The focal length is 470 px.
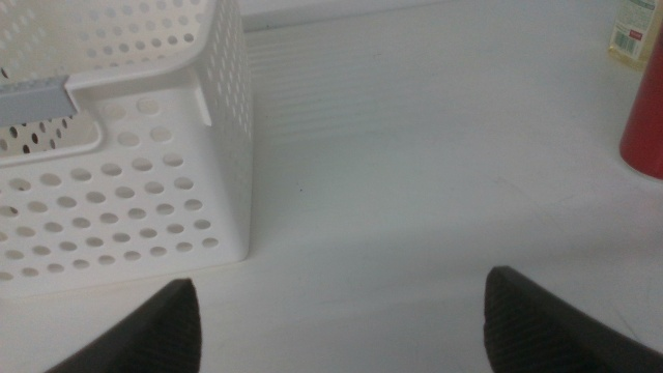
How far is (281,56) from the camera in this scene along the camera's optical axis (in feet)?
1.751

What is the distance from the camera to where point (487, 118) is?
0.384 m

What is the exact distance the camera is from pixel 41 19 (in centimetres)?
37.9

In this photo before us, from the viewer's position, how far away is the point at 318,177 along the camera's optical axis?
35.1 centimetres

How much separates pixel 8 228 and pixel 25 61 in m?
0.164

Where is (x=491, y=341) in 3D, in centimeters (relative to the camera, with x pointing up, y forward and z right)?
(-3.7, 11.5, 3.8)

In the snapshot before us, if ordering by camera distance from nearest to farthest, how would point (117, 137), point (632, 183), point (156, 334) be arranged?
point (156, 334), point (117, 137), point (632, 183)

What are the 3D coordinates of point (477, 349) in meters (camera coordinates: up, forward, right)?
(-0.078, 0.229, 0.068)

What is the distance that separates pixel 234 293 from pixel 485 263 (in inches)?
5.74

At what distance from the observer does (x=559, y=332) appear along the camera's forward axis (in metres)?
0.085

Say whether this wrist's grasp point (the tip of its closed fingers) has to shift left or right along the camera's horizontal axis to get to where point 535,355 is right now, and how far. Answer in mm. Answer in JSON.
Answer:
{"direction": "right", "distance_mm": 36}

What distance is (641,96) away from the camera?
0.291 metres

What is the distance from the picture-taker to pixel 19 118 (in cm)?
20.0

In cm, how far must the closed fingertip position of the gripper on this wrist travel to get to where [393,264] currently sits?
16.2

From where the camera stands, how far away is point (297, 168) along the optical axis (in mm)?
364

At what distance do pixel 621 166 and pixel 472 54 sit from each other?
0.204m

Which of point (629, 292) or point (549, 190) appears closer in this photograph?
point (629, 292)

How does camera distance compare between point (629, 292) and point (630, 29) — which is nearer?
point (629, 292)

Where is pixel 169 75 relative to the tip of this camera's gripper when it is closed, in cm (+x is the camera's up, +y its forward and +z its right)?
(7.7, 8.2, -7.5)

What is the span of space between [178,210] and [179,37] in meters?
0.239

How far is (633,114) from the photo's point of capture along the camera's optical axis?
11.91 inches

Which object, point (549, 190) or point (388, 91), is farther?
point (388, 91)

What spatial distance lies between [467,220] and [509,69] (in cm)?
21.0

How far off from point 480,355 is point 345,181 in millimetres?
157

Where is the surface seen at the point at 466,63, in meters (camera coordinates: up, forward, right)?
(0.123, 0.463, 0.128)

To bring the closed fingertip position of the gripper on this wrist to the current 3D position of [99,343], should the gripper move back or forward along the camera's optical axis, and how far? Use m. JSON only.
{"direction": "back", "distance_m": 0.035}

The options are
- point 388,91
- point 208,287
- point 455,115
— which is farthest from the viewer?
point 388,91
